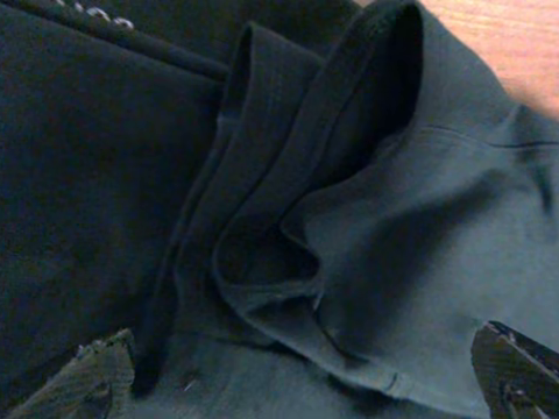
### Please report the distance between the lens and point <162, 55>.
13.0 centimeters from the camera.

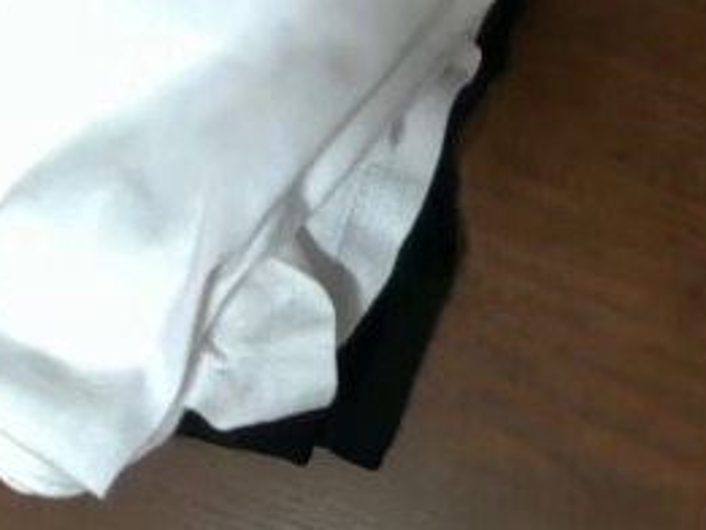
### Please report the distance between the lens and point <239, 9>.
22.4 centimeters from the camera.

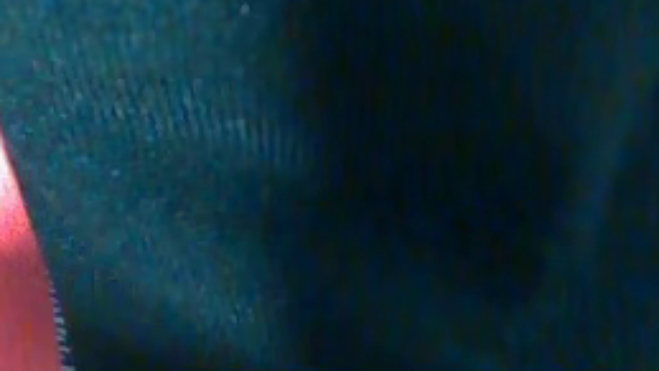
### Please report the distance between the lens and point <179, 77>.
9.0 centimeters from the camera.

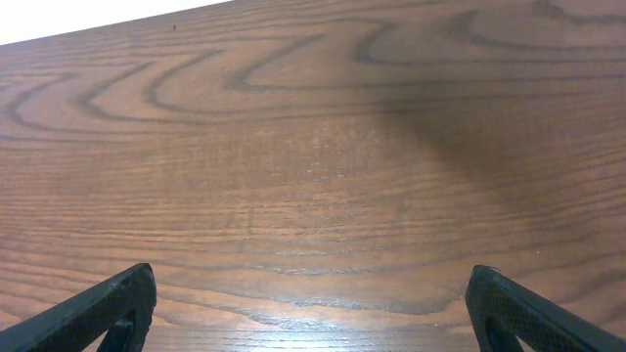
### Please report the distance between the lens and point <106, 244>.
33.4 centimeters from the camera.

